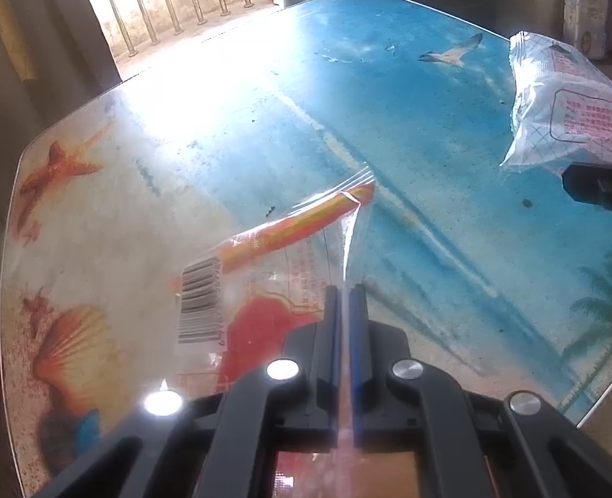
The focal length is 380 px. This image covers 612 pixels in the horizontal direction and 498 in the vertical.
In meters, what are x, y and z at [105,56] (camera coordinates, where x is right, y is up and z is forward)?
(-0.535, 0.469, 0.783)

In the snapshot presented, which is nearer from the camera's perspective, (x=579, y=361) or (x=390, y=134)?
(x=579, y=361)

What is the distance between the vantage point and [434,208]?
22.7 centimetres

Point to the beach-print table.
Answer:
(283, 121)

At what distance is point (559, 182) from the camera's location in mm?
216

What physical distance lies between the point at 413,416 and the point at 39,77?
1.17 meters

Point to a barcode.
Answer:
(200,303)

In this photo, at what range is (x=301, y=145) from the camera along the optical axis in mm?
284

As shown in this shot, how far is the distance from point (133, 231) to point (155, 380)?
4.73 inches

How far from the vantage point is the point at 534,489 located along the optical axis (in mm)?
46

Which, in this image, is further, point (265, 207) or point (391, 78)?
point (391, 78)

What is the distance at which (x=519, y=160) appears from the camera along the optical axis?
0.12 m

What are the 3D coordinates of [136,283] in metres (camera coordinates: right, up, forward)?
(-0.115, -0.025, 0.238)

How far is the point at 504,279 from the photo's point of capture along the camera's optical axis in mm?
189

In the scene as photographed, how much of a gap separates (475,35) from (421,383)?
1.372 feet

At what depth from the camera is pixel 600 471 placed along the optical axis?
43 mm

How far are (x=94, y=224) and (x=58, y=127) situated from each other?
251 mm

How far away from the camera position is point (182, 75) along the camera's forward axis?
15.91 inches
